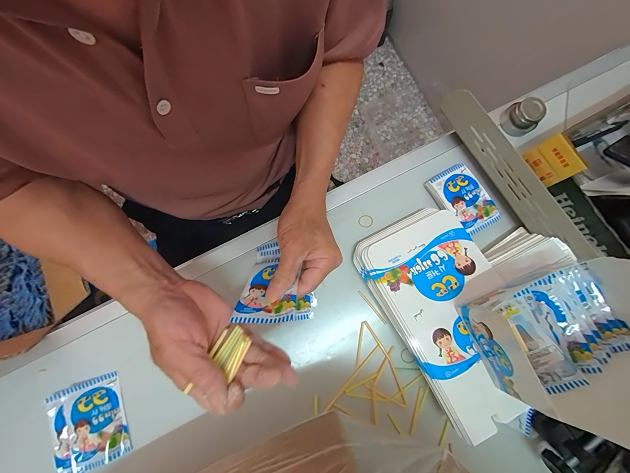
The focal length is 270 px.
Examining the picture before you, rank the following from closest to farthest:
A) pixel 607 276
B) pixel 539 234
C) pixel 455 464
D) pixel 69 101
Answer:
pixel 69 101
pixel 455 464
pixel 607 276
pixel 539 234

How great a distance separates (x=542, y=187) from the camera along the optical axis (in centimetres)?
34.7

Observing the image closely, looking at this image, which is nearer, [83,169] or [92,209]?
[83,169]

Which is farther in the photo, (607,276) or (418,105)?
(418,105)

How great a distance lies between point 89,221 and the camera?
0.288m

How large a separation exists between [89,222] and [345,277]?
321 mm

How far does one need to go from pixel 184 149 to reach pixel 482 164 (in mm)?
408

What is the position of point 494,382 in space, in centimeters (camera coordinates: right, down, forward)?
(21.4, 17.4, 31.8)

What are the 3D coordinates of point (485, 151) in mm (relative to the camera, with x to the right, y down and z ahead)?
(249, -123, 388)

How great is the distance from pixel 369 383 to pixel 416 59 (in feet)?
4.183

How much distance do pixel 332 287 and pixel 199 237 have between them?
25.6cm

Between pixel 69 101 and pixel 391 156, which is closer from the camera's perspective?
pixel 69 101

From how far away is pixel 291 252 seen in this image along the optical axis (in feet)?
0.939

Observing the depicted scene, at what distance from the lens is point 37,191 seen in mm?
277

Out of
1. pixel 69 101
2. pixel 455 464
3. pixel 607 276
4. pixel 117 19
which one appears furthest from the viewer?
pixel 607 276

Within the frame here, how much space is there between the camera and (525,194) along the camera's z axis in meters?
0.368

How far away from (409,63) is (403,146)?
0.384m

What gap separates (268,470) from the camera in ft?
0.748

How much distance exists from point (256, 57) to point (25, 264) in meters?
0.610

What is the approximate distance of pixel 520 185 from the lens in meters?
0.368

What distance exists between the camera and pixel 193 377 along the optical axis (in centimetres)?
22.3

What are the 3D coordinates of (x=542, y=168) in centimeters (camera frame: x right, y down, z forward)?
(31.0, -9.2, 36.4)

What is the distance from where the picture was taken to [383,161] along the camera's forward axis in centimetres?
112.2
